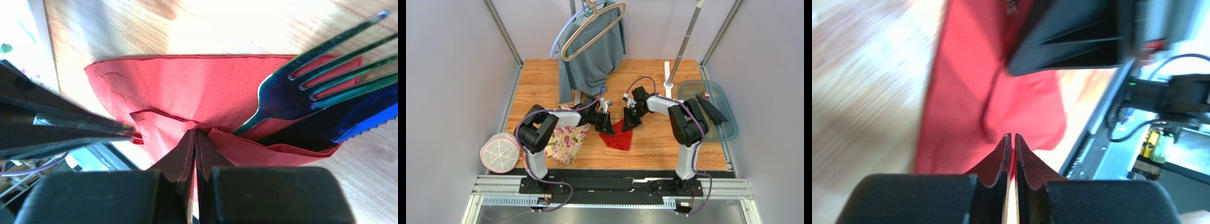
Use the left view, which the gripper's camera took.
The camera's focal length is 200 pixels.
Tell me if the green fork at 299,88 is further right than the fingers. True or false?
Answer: true
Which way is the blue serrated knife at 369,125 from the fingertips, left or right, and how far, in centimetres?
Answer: Should be 6.6 centimetres right.
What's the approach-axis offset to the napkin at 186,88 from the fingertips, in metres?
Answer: About 0.009 metres.
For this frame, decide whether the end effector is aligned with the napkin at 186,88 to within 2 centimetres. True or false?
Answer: false
